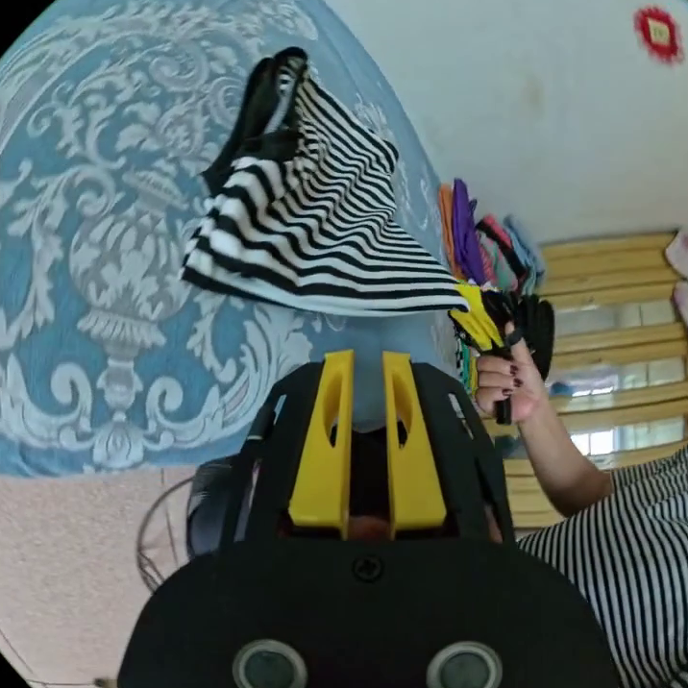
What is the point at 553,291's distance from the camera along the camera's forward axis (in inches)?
69.25

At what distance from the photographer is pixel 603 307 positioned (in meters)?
1.53

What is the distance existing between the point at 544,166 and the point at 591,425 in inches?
74.80

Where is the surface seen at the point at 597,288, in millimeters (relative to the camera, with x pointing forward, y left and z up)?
(1541, -2011, 491)

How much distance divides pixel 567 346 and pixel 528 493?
1.25m

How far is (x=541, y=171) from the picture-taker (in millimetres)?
1178

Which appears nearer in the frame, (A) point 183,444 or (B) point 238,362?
(A) point 183,444

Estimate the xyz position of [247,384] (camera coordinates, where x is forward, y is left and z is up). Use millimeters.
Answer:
(219, 82, -33)

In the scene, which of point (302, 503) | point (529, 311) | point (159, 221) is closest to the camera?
point (302, 503)

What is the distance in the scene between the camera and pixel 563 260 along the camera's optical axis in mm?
1744

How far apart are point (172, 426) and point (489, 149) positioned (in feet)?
5.73

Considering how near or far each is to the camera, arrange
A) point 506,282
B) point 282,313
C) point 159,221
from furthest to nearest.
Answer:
point 506,282, point 282,313, point 159,221

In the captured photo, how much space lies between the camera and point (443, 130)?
3.512ft

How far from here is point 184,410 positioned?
17.2 cm

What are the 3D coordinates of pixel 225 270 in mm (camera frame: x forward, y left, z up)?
(215, 101, 63)

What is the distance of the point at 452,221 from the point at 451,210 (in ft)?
0.25

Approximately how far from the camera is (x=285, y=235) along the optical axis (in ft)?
0.90

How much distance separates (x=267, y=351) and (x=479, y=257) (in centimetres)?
137.5

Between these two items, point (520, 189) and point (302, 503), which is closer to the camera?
point (302, 503)

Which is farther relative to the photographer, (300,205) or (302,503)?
(300,205)

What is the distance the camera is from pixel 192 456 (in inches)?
7.31

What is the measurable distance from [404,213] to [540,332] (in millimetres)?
1089

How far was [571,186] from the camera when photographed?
3.968ft
